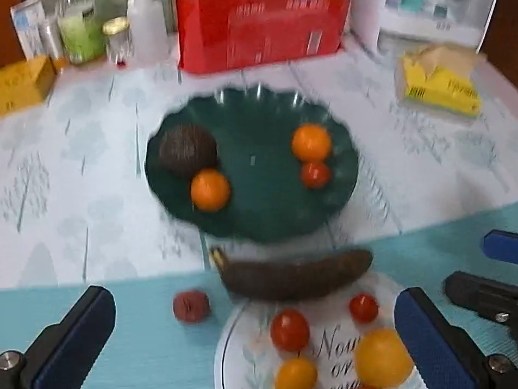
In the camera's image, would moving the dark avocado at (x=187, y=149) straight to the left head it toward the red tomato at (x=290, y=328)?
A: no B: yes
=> A
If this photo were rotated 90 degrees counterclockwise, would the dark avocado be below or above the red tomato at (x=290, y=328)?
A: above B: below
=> B
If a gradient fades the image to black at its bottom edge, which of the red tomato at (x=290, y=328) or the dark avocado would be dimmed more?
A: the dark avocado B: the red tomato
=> B
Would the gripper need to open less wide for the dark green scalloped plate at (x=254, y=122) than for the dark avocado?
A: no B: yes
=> A
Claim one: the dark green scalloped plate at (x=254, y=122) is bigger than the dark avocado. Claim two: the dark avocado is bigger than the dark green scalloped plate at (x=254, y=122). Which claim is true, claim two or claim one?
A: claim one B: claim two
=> A
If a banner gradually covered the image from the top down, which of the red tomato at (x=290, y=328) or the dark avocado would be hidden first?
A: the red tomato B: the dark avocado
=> B
